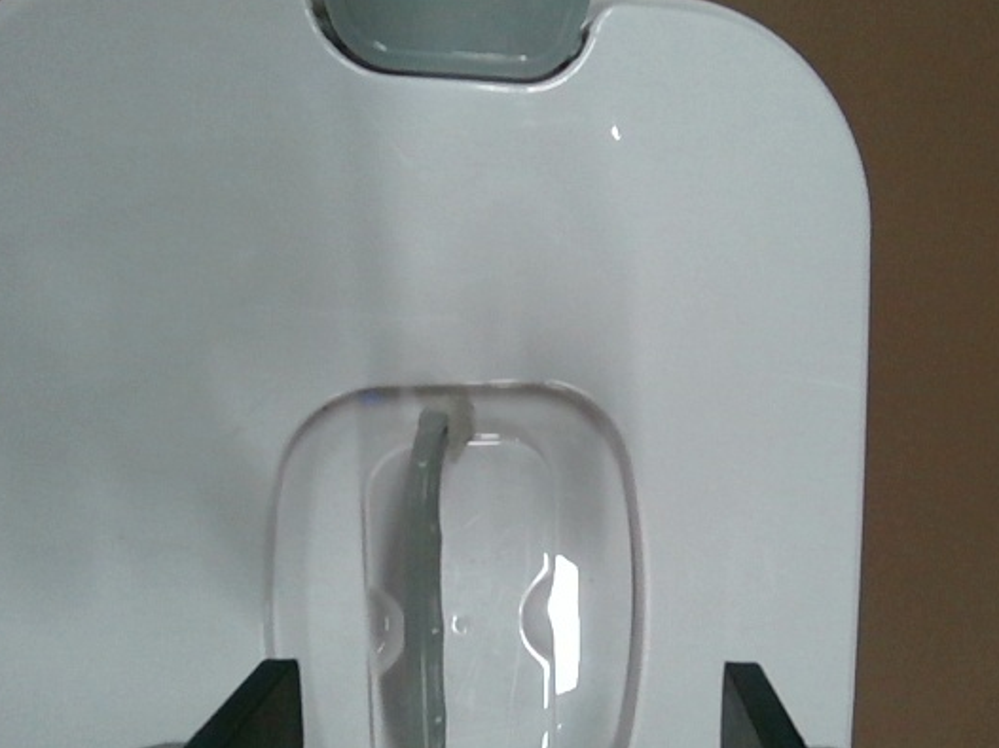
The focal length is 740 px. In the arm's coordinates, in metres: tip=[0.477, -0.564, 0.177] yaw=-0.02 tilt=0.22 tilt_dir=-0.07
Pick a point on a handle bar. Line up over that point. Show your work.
Handle bar: at (419, 606)
Going straight down, the gripper lands at: (488, 639)
Error right in the picture: about -0.018 m
Error up in the picture: about 0.012 m
Picture right, in the arm's axes = (cos(yaw), sin(yaw)) = (cos(-0.02), sin(-0.02)) = (1.000, -0.020)
Picture up, in the arm's axes = (-sin(yaw), cos(yaw)) = (0.020, 1.000)
Move = error right * picture right + error up * picture up = -0.018 * (1.000, -0.020) + 0.012 * (0.020, 1.000) = (-0.018, 0.012) m
Target = tip + move = (0.477, -0.564) + (-0.018, 0.012) = (0.459, -0.552) m
Length of the move = sqrt((-0.018)^2 + 0.012^2) = 0.022 m
Lined up already (within 0.02 m)? 0.022 >= 0.02, so no
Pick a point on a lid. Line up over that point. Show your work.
Lid: at (192, 307)
Going straight down, the gripper lands at: (488, 639)
Error right in the picture: about -0.068 m
Error up in the picture: about 0.091 m
Picture right, in the arm's axes = (cos(yaw), sin(yaw)) = (cos(-0.02), sin(-0.02)) = (1.000, -0.020)
Picture up, in the arm's axes = (-sin(yaw), cos(yaw)) = (0.020, 1.000)
Move = error right * picture right + error up * picture up = -0.068 * (1.000, -0.020) + 0.091 * (0.020, 1.000) = (-0.066, 0.092) m
Target = tip + move = (0.477, -0.564) + (-0.066, 0.092) = (0.411, -0.472) m
Length of the move = sqrt((-0.066)^2 + 0.092^2) = 0.113 m
Lined up already (within 0.02 m)? 0.113 >= 0.02, so no
